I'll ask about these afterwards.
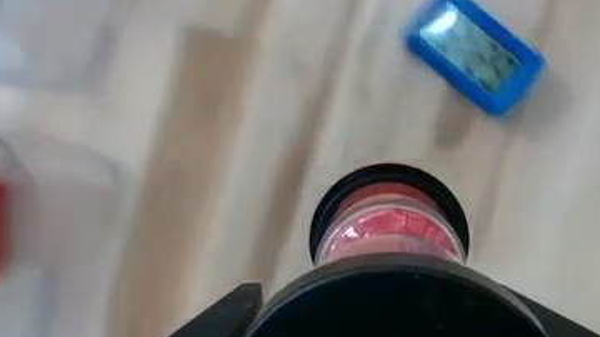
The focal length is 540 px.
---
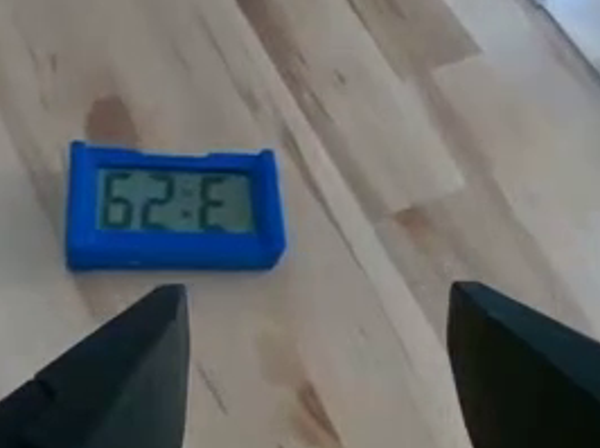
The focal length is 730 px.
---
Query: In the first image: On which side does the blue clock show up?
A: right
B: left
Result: A: right
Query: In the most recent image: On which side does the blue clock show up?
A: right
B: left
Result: B: left
